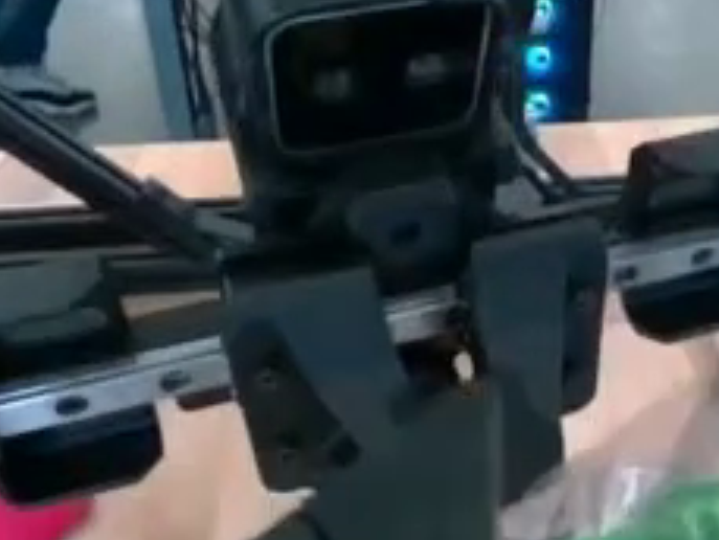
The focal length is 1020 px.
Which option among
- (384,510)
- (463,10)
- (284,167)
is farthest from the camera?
(284,167)

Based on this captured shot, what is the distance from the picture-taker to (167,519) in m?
0.471

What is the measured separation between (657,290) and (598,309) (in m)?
0.038

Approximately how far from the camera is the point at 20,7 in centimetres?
219.5

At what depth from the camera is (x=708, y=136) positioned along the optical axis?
226 millimetres

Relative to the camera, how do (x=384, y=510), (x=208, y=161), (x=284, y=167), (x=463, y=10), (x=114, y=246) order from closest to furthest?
1. (x=384, y=510)
2. (x=463, y=10)
3. (x=284, y=167)
4. (x=114, y=246)
5. (x=208, y=161)

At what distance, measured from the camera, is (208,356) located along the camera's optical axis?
0.223m

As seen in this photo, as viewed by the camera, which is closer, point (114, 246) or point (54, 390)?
point (54, 390)

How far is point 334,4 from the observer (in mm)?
185

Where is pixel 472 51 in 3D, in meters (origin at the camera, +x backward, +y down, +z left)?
(-0.203, -0.044, -0.023)

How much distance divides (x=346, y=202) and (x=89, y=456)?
0.256 feet

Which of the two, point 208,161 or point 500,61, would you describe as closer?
point 500,61

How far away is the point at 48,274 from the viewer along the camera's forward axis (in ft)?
0.691

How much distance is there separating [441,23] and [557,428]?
80 mm

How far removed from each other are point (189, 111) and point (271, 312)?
1.751 m

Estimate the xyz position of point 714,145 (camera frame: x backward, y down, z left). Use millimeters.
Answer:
(-224, -29, -81)

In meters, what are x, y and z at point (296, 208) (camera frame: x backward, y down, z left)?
(-0.218, -0.013, 0.012)

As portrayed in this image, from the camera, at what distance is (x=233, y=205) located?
2.186 ft

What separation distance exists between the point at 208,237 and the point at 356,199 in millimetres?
399

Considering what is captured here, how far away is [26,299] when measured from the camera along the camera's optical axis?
0.676 ft

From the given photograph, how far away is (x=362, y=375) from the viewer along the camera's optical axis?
0.196 m

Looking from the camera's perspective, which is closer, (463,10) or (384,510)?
(384,510)
